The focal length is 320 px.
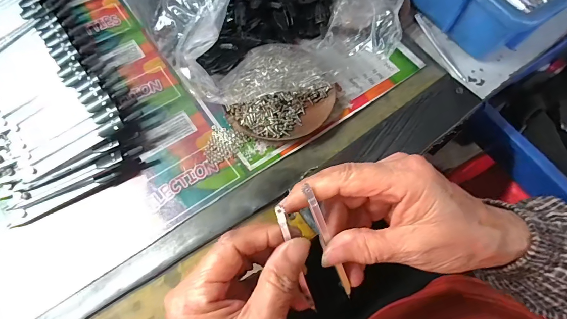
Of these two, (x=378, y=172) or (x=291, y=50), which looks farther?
(x=291, y=50)

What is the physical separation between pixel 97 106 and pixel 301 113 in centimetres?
19.0

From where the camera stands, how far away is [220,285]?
17.8 centimetres

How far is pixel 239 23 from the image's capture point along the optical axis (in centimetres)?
35.0

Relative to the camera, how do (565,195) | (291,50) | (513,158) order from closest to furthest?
(291,50)
(565,195)
(513,158)

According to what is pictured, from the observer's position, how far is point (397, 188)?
0.589 feet

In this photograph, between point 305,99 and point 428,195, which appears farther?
point 305,99

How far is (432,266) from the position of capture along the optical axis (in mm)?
187

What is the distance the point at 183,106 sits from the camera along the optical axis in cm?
33.4

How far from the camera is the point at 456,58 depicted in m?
0.381

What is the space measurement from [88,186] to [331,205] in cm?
21.7

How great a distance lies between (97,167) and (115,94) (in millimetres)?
68

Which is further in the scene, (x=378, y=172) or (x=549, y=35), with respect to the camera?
(x=549, y=35)

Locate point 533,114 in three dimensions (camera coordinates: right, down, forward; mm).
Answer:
(350, -63, 453)

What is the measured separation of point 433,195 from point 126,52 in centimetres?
34.1

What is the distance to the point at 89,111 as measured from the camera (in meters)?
0.292

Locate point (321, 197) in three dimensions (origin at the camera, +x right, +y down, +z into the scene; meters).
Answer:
(0.022, 0.022, 0.188)

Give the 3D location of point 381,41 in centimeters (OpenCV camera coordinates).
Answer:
(10.3, -12.5, 34.1)

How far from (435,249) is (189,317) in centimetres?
14.0

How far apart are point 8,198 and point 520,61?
55.1cm

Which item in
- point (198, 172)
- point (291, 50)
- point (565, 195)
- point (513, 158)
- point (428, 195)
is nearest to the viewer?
point (428, 195)

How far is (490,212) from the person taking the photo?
199 mm

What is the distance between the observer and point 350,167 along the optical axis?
0.614ft
